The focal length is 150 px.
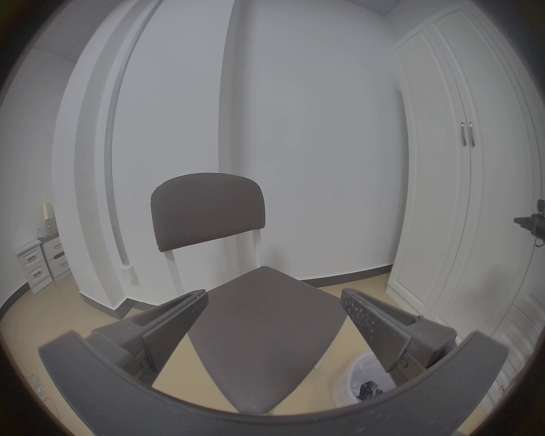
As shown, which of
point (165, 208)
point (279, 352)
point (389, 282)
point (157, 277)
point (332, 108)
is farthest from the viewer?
point (389, 282)

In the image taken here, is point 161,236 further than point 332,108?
No

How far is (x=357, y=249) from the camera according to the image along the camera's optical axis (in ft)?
3.239

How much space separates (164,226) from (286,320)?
392 mm

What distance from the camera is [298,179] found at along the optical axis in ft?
2.772

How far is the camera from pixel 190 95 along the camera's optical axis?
0.453 meters

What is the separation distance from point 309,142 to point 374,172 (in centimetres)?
50.8

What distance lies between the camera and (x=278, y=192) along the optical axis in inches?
33.65

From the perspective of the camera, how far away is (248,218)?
52.1cm

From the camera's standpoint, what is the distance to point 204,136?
50.4 centimetres

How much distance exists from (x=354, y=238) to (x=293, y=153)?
718 millimetres

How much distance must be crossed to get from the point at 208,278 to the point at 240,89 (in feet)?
3.487

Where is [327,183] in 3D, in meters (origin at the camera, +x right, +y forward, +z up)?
(0.339, 0.861, 0.216)

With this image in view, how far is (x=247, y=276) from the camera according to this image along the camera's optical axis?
0.519 metres

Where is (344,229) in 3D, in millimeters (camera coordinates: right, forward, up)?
(491, 940, -74)

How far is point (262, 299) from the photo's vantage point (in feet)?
1.314

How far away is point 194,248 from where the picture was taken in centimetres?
60.1

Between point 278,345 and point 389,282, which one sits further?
point 389,282

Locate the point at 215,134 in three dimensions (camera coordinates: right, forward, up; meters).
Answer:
(-0.224, 0.505, 0.329)

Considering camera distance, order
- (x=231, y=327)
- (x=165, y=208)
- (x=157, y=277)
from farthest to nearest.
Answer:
(x=157, y=277)
(x=165, y=208)
(x=231, y=327)

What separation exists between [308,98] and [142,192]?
3.396 ft

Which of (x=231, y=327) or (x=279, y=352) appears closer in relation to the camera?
(x=279, y=352)

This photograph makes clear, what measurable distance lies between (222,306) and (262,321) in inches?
4.92
